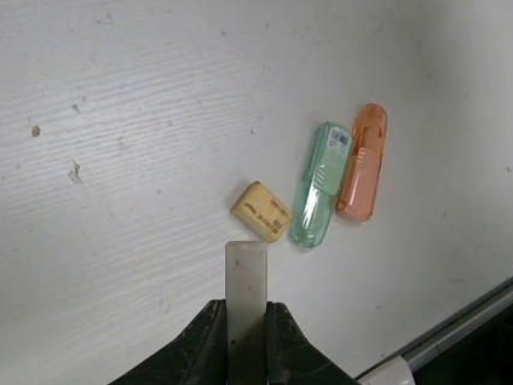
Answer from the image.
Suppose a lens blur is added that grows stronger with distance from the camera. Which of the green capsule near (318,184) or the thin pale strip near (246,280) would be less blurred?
the thin pale strip
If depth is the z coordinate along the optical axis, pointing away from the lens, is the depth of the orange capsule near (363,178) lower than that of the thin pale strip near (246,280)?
no
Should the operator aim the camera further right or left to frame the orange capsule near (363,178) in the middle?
right
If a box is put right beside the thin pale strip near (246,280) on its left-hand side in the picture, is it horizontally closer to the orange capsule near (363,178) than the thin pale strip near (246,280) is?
no
